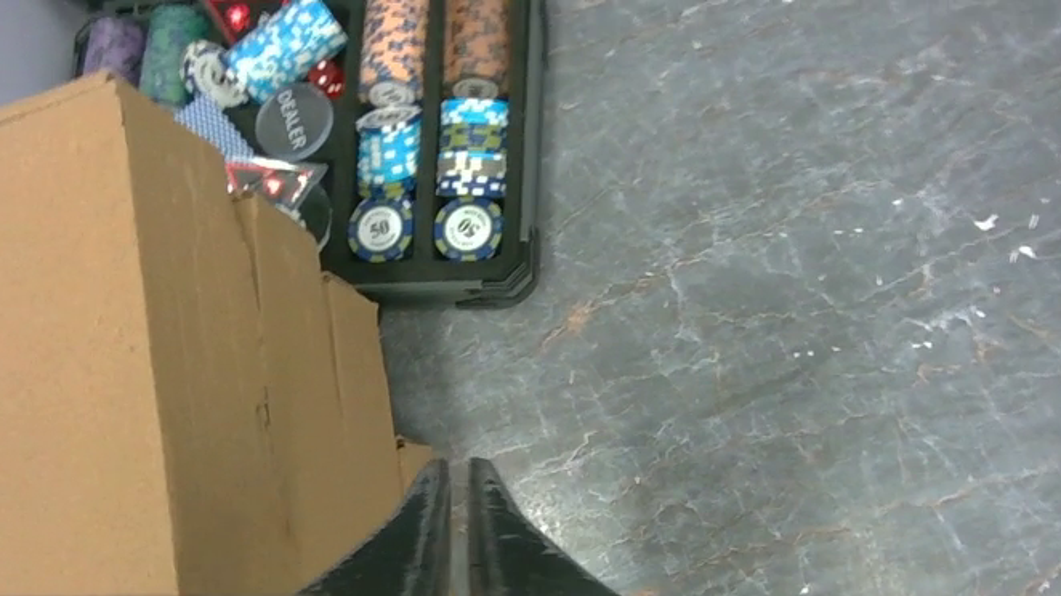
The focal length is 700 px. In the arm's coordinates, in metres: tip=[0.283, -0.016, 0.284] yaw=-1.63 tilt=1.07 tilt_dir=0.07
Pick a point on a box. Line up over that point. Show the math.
Box: at (79, 383)
Where the gripper would land: (573, 494)
Offset right in the picture: about -0.125 m
Offset up in the picture: about 0.031 m
Picture right, in the arm's axes = (cos(yaw), sin(yaw)) = (cos(-1.63), sin(-1.63)) = (-0.059, -0.998)
Picture up, in the arm's axes = (-sin(yaw), cos(yaw)) = (0.998, -0.059)
Move = offset right * picture right + offset up * picture up = -0.125 * (-0.059, -0.998) + 0.031 * (0.998, -0.059) = (0.038, 0.123) m
Target = tip + move = (0.283, -0.016) + (0.038, 0.123) = (0.321, 0.107) m
Distance to move = sqrt(0.038^2 + 0.123^2) = 0.129 m
Already lined up (within 0.02 m)? 0.129 >= 0.02, so no
